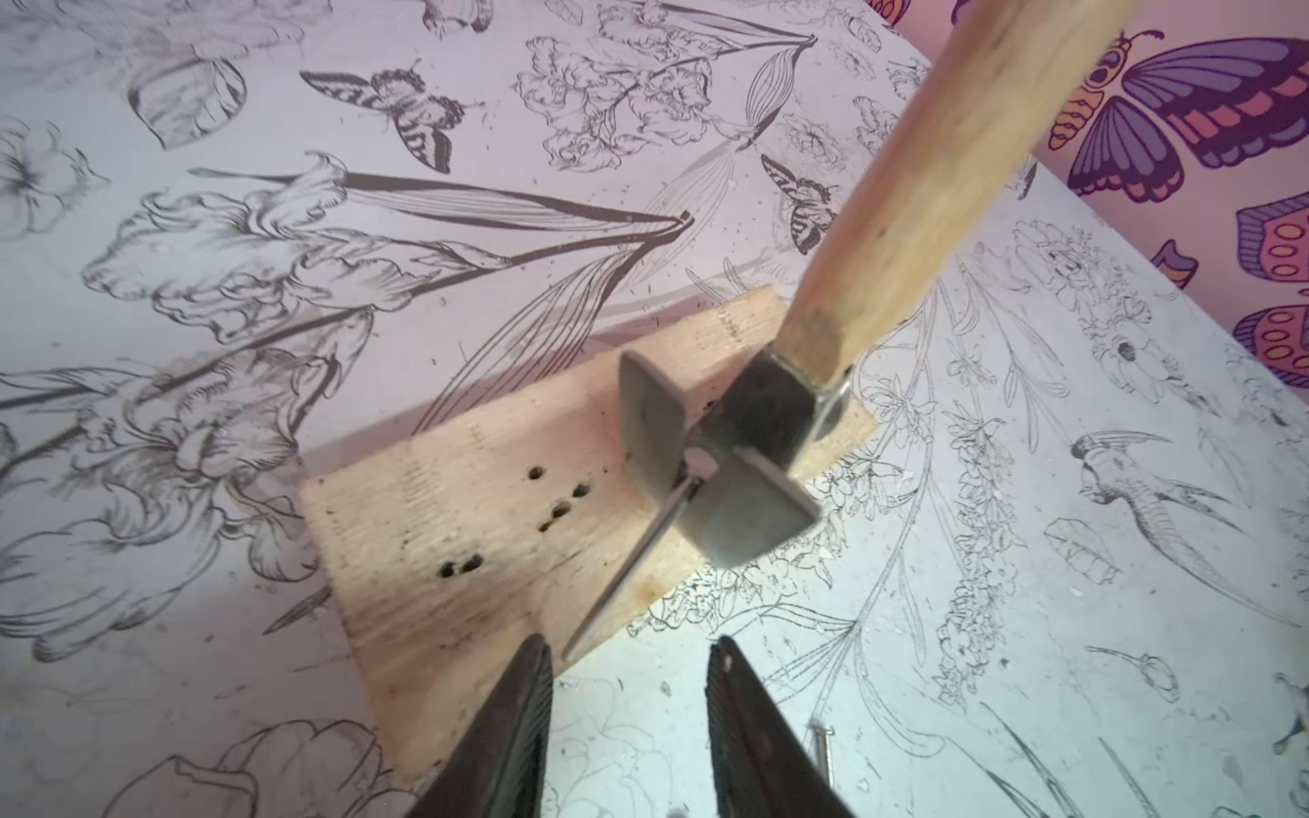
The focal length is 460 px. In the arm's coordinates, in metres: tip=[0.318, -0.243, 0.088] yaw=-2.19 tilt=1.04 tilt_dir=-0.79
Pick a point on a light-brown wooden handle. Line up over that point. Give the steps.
Light-brown wooden handle: pixel (914, 200)
Spot straight below the gripper: (572, 675)
Gap right in the image ≈ 0.033 m
Gap up in the image ≈ 0.064 m
Image right, in the arm's axes = (cos(yaw), sin(yaw)) = (cos(-2.19), sin(-2.19)) = (-0.580, -0.814)
Image up, in the arm's axes = (-sin(yaw), cos(yaw)) = (0.814, -0.580)
Move = gap right × image right + gap up × image up = 0.033 × (-0.580, -0.814) + 0.064 × (0.814, -0.580) = (0.033, -0.064) m
Goal = tip + move = (0.318, -0.243) + (0.033, -0.064) = (0.351, -0.307) m
Distance to move = √(0.033² + (-0.064)²) = 0.072 m
Lined up before the move (within 0.02 m)? 0.072 ≥ 0.02, so no
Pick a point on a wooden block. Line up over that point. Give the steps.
Wooden block: pixel (454, 568)
Spot straight below the gripper: (572, 675)
Gap right in the image ≈ -0.042 m
Gap up in the image ≈ 0.024 m
Image right, in the arm's axes = (cos(yaw), sin(yaw)) = (cos(-2.19), sin(-2.19)) = (-0.580, -0.814)
Image up, in the arm's axes = (-sin(yaw), cos(yaw)) = (0.814, -0.580)
Move = gap right × image right + gap up × image up = -0.042 × (-0.580, -0.814) + 0.024 × (0.814, -0.580) = (0.044, 0.020) m
Goal = tip + move = (0.318, -0.243) + (0.044, 0.020) = (0.362, -0.223) m
Distance to move = √(0.044² + 0.020²) = 0.048 m
Lined up before the move (within 0.02 m)? 0.048 ≥ 0.02, so no
